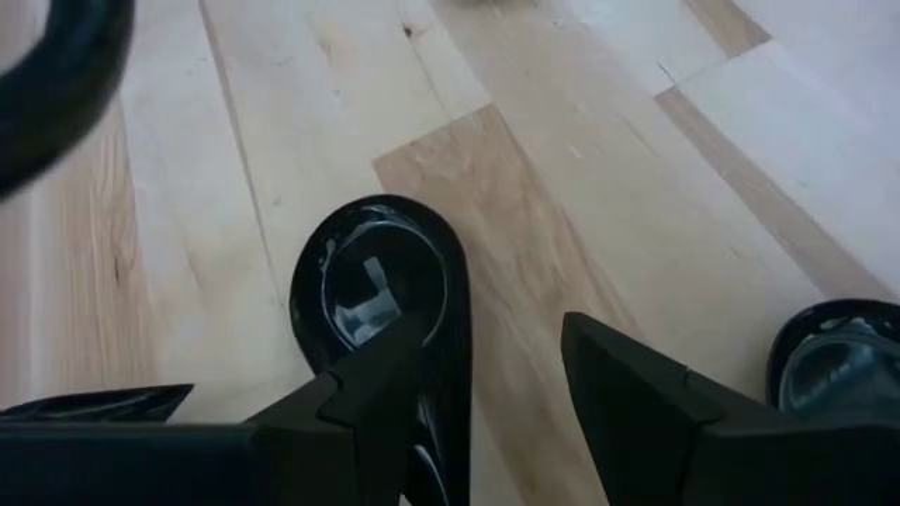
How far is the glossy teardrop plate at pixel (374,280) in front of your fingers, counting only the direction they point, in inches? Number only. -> 1
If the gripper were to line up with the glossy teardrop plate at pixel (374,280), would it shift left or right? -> left
